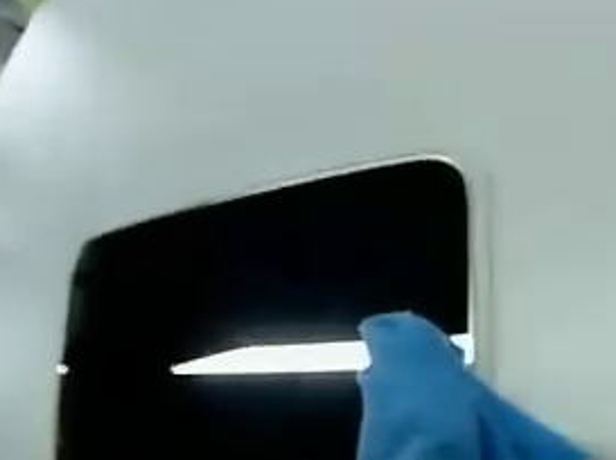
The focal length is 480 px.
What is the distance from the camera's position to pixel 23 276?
0.321 metres

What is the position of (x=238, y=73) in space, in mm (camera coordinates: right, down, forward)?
(-41, -85, 249)

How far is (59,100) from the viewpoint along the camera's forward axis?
0.413 m

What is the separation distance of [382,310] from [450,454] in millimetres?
60

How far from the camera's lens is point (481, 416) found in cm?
9.8

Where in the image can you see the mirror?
(260, 364)

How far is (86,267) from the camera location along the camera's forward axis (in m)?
0.257

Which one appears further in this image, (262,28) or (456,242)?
(262,28)

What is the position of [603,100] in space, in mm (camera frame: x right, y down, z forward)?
(98, -49, 138)

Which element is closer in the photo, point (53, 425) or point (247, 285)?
point (247, 285)

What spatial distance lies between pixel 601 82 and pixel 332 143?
0.106m

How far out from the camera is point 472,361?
126 mm

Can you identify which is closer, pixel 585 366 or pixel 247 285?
pixel 585 366

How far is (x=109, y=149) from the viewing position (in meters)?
0.300

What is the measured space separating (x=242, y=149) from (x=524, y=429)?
0.558ft

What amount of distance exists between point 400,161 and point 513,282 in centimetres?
6.0

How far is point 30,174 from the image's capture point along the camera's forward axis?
0.385 metres

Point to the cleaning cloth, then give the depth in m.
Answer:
(447, 431), 0.096 m

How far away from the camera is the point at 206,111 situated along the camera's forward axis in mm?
250
